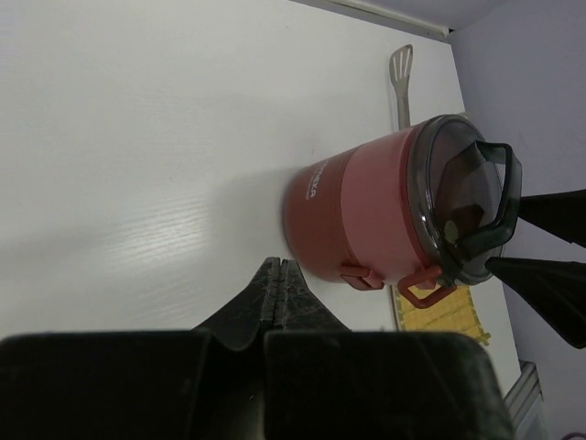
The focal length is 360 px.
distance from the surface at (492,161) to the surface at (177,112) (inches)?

11.4 in

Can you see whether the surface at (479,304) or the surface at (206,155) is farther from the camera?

The surface at (479,304)

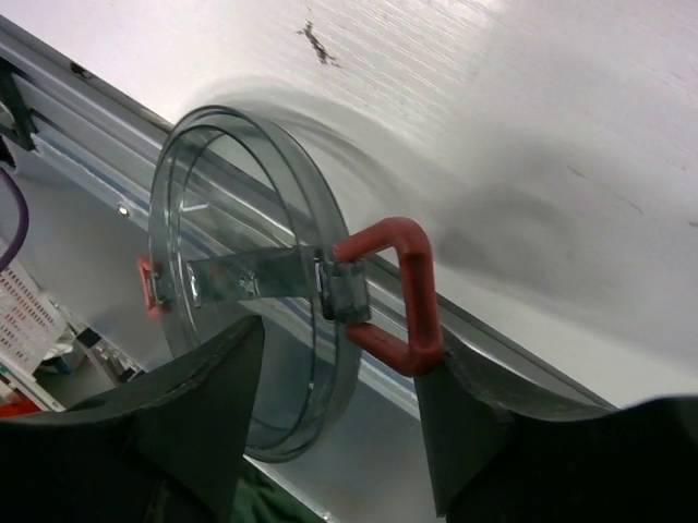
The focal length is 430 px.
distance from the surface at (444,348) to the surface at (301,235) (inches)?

2.5 in

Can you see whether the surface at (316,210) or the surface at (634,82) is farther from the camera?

The surface at (316,210)

